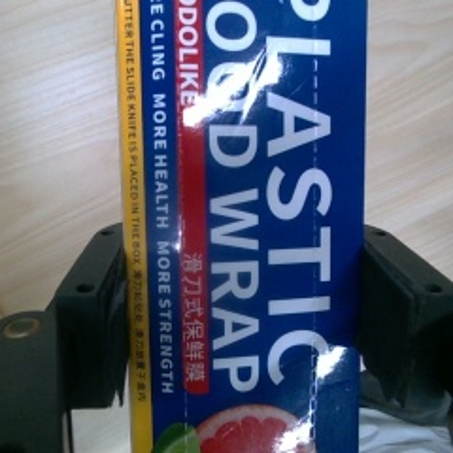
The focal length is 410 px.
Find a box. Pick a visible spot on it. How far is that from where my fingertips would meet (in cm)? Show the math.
Where the fingertips would meet: at (235, 250), depth ≈ 11.2 cm
Box: at (240, 70), depth ≈ 8.4 cm
Ahead = object depth - fingertip depth = 8.4 - 11.2 = -2.8 cm
Right of the fingertips ≈ -0.2 cm
Down from the fingertips ≈ -3.8 cm
Total distance = √(ahead² + right² + down²) = √((-2.8)² + (-0.2)² + (-3.8)²) = 4.7 cm
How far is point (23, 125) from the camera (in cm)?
26.8
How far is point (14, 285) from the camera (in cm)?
28.4
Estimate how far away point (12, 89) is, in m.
0.262
